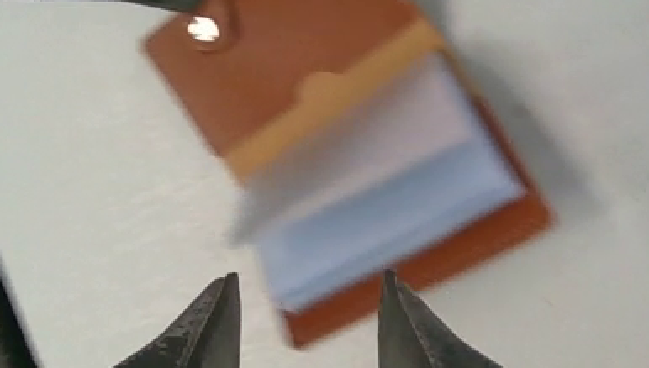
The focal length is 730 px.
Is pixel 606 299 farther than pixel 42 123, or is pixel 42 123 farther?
pixel 42 123

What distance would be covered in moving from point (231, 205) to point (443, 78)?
0.107 m

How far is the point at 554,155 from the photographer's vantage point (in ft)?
0.913

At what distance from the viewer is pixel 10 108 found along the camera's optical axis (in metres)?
0.342

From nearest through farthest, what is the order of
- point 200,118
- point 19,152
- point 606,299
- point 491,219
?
point 491,219 → point 606,299 → point 200,118 → point 19,152

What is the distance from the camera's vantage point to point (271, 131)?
0.956 feet

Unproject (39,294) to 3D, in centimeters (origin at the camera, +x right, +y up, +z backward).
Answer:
(-13.5, -5.3, -33.9)

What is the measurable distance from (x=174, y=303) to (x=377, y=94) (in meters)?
0.130

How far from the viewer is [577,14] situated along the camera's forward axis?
0.903ft

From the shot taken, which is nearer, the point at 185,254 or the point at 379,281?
the point at 379,281

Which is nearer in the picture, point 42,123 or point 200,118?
point 200,118

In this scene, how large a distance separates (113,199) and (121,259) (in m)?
0.028

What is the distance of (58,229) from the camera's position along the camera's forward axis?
1.104 ft

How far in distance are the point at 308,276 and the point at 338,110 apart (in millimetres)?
70

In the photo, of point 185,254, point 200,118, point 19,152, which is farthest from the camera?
point 19,152

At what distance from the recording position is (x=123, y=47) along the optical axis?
32.6cm

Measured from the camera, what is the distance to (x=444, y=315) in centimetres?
29.0

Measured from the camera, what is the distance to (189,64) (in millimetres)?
290

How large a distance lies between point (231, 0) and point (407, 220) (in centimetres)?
10.9

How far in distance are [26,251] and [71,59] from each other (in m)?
0.093

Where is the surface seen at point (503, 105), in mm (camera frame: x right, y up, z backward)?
(69, 30, -283)

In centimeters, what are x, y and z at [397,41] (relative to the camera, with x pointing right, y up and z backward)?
(2.7, 5.3, -27.4)

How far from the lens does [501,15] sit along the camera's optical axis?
28.2 cm
